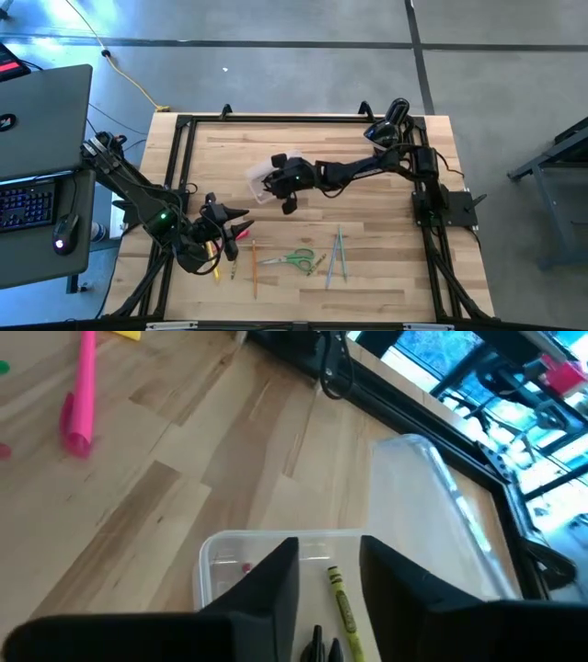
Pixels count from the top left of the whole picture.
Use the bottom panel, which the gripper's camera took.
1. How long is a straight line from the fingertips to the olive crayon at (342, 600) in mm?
123
